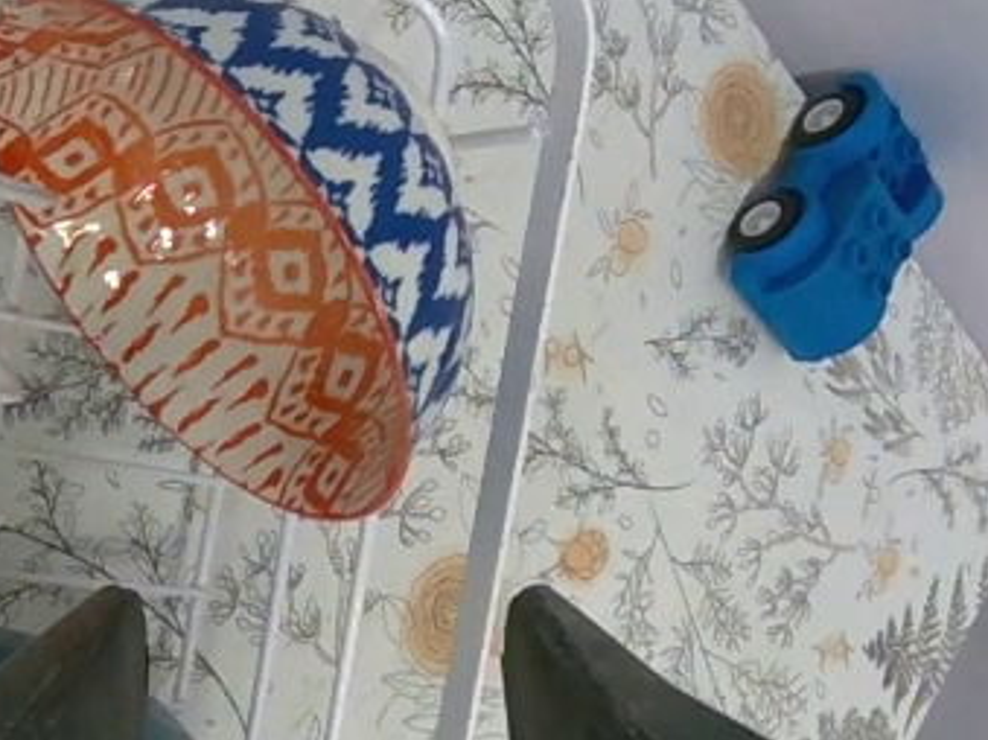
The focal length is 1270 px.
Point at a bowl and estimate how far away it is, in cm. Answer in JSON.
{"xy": [243, 237], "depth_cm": 20.2}
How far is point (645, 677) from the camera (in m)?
0.108
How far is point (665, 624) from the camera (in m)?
0.446
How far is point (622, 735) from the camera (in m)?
0.095
